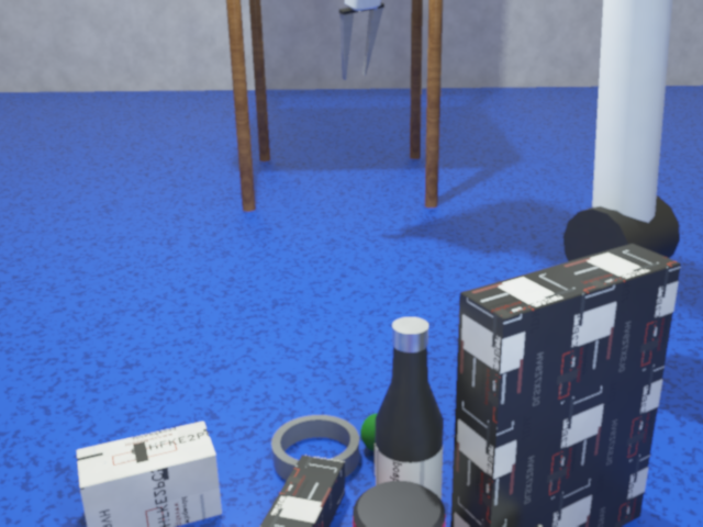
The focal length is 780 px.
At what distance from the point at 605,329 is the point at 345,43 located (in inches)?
29.65

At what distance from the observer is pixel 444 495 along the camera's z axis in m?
0.79

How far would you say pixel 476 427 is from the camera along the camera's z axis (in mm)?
620

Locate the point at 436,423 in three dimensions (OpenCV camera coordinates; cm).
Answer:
(7.3, 13.6, 65.8)

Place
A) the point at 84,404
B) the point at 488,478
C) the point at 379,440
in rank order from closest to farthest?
1. the point at 488,478
2. the point at 379,440
3. the point at 84,404

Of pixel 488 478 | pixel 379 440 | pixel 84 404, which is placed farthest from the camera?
pixel 84 404

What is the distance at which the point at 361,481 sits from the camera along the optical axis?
814mm

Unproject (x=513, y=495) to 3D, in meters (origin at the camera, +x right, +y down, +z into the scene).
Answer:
(0.134, 0.192, 0.634)

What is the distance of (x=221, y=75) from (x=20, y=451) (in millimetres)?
2153

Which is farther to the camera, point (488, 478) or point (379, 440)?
point (379, 440)

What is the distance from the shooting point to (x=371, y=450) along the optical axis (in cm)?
85.0

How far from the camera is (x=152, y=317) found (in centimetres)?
117.5

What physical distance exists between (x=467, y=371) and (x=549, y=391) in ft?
0.22

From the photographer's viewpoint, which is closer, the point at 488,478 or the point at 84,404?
the point at 488,478

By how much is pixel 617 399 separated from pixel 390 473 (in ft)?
0.68

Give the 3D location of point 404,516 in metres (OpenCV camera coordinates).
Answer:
(0.042, 0.198, 0.604)

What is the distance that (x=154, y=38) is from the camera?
2.79 metres

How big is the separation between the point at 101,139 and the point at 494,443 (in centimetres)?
184.2

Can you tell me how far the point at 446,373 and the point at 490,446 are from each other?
0.40m

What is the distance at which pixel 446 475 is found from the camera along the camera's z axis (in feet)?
2.68

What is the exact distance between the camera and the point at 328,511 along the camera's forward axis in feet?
2.44

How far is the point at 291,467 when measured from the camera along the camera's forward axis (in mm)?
807
